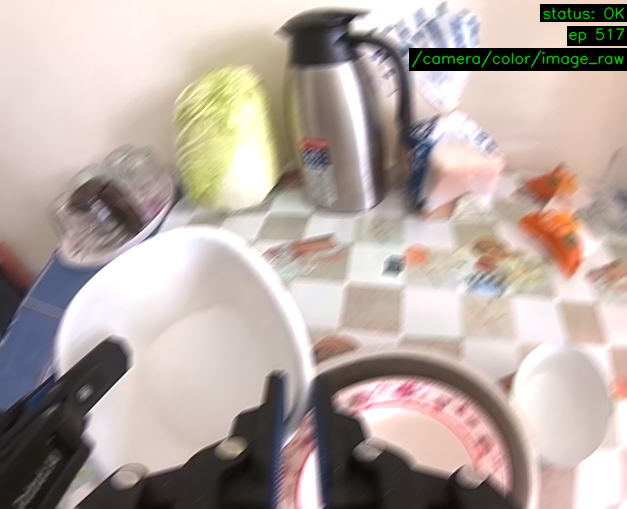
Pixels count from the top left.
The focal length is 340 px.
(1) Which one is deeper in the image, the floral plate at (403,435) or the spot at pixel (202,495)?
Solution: floral plate at (403,435)
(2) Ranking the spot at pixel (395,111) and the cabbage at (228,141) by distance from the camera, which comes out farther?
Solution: spot at pixel (395,111)
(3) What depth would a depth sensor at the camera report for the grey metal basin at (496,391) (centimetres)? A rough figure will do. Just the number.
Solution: 22
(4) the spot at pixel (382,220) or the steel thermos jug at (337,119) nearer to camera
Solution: steel thermos jug at (337,119)
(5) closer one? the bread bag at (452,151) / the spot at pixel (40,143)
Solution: bread bag at (452,151)
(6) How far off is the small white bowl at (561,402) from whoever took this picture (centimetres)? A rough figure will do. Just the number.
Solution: 23
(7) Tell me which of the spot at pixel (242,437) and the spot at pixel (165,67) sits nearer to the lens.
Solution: spot at pixel (242,437)
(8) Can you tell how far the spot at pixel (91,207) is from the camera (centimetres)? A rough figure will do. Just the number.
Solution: 47
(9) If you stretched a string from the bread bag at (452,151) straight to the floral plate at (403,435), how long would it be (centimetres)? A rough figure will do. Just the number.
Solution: 32
